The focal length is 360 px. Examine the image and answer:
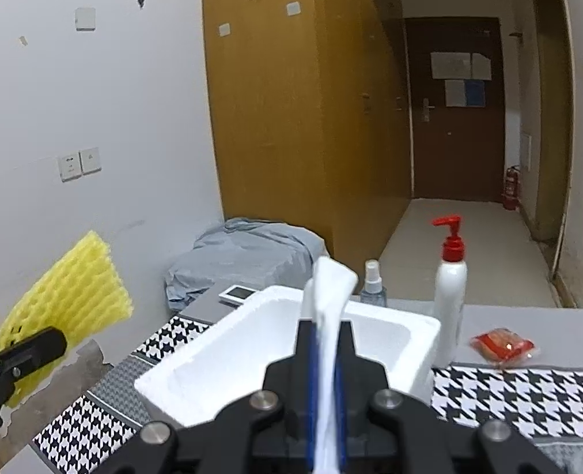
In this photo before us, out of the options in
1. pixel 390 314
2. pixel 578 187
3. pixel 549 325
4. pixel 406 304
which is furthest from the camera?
pixel 578 187

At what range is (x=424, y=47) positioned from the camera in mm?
3187

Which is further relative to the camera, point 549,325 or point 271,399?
point 549,325

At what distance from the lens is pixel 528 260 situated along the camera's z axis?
212.9 centimetres

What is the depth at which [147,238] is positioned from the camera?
4.466ft

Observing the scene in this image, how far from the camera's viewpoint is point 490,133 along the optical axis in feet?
10.49

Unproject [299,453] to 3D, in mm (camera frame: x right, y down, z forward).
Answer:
(1, 45, 63)

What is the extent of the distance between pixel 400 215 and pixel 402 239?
0.41 m

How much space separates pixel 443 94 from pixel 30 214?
12.154 feet

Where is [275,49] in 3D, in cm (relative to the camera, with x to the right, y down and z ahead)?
(-8.3, -81.1, 138.0)

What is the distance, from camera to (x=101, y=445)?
33.8cm

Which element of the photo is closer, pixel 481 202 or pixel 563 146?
pixel 563 146

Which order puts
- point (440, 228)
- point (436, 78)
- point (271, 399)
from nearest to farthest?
point (271, 399), point (440, 228), point (436, 78)

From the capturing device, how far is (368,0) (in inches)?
76.75

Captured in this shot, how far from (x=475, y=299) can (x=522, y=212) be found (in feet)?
5.65

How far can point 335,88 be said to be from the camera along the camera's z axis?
4.966ft

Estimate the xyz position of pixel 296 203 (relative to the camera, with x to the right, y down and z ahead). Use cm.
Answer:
(2.2, -15.3, 160.7)

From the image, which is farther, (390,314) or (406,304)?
(406,304)

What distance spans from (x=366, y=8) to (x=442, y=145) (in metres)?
2.04

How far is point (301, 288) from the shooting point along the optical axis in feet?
4.74

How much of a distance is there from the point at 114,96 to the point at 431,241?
244.1 cm

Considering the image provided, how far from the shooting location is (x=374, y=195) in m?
2.27

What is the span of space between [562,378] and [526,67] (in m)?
3.24
